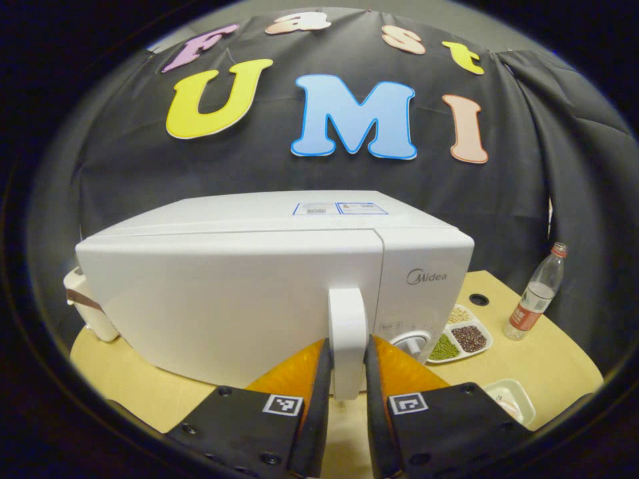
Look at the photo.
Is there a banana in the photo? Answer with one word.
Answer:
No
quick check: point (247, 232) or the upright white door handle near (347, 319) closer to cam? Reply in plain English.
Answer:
The upright white door handle near (347, 319) is nearer.
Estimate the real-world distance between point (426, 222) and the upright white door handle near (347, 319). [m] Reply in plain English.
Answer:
The distance is about 0.111 m.
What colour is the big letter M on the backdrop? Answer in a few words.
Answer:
Light blue
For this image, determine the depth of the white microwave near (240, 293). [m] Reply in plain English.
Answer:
0.143 m.
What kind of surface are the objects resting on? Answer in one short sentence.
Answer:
They are resting on a light wood-coloured table.
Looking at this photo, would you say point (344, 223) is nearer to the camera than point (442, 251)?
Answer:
no
